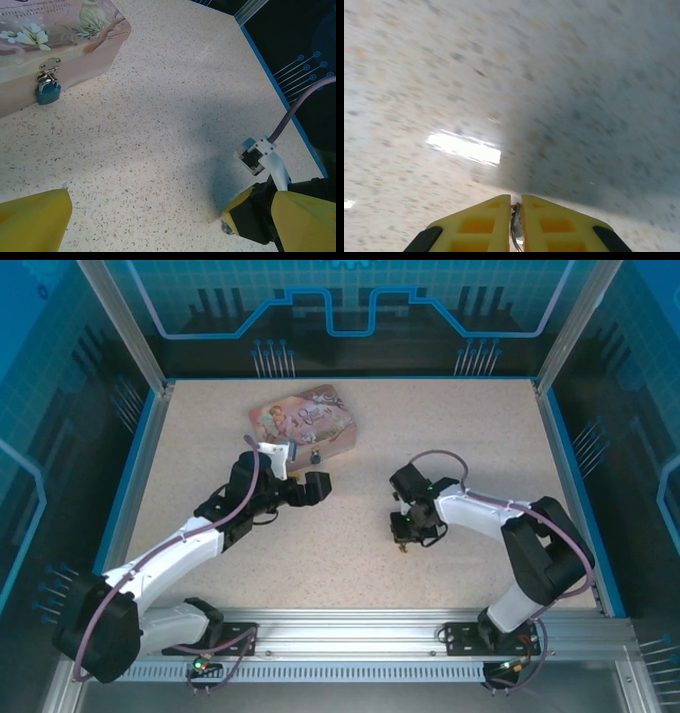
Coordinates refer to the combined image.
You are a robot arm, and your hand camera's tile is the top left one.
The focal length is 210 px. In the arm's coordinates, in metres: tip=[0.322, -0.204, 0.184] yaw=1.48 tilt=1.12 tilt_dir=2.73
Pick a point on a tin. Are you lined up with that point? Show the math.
Tin: at (62, 31)
Where the gripper would land if lowered vertically: (82, 227)
Error right in the picture ≈ -0.078 m
Error up in the picture ≈ 0.169 m
Picture right, in the arm's axes = (cos(yaw), sin(yaw)) = (cos(1.48), sin(1.48)) = (0.091, 0.996)
Picture up, in the arm's axes = (-sin(yaw), cos(yaw)) = (-0.996, 0.091)
Move = error right × picture right + error up × picture up = -0.078 × (0.091, 0.996) + 0.169 × (-0.996, 0.091) = (-0.175, -0.062) m
New position = tip + move = (0.322, -0.204) + (-0.175, -0.062) = (0.147, -0.266) m
Length of the move = √((-0.175)² + (-0.062)²) = 0.186 m
Lined up (within 0.02 m)? 0.186 ≥ 0.02, so no
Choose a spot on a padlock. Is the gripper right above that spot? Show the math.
Padlock: at (47, 93)
Where the gripper would land if lowered vertically: (82, 227)
Error right in the picture ≈ -0.074 m
Error up in the picture ≈ 0.125 m
Picture right, in the arm's axes = (cos(yaw), sin(yaw)) = (cos(1.48), sin(1.48)) = (0.091, 0.996)
Picture up, in the arm's axes = (-sin(yaw), cos(yaw)) = (-0.996, 0.091)
Move = error right × picture right + error up × picture up = -0.074 × (0.091, 0.996) + 0.125 × (-0.996, 0.091) = (-0.131, -0.062) m
New position = tip + move = (0.322, -0.204) + (-0.131, -0.062) = (0.191, -0.266) m
Length of the move = √((-0.131)² + (-0.062)²) = 0.145 m
Lined up (within 0.02 m)? 0.145 ≥ 0.02, so no
